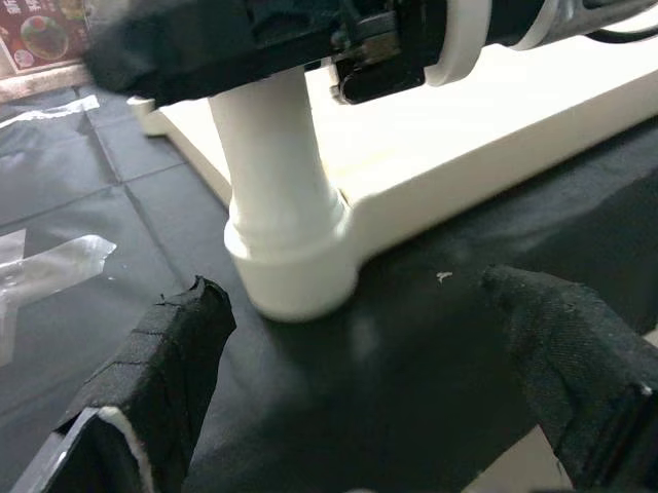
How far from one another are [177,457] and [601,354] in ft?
0.238

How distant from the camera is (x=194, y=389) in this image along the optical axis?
8.1 cm

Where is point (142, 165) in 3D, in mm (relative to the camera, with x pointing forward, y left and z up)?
(372, 168, 77)

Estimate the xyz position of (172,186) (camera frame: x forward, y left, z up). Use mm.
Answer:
(327, 124, 52)

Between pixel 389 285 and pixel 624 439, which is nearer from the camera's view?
pixel 624 439

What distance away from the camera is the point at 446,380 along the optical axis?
0.168 m

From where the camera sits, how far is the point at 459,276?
0.191 metres

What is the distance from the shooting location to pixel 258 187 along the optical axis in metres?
0.152

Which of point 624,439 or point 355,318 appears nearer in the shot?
point 624,439

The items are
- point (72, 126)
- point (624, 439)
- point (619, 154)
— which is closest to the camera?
point (624, 439)

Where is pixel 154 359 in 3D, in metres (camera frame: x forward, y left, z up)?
(0.068, 0.029, -0.018)

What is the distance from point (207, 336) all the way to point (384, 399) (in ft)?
0.310

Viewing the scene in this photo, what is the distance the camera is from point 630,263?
203 mm

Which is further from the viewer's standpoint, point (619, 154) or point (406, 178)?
point (619, 154)

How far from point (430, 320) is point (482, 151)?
0.292 ft

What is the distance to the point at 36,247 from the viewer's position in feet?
0.915

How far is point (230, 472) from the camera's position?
0.142 meters

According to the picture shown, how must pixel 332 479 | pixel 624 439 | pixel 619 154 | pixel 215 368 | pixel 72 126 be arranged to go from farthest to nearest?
pixel 72 126 → pixel 619 154 → pixel 332 479 → pixel 215 368 → pixel 624 439

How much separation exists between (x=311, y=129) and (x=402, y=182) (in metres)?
0.056

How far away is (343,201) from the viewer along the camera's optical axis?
0.583 feet

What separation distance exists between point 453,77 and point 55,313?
0.219 metres

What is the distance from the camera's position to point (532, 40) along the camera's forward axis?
5.52 inches

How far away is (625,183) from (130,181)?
35.2 centimetres
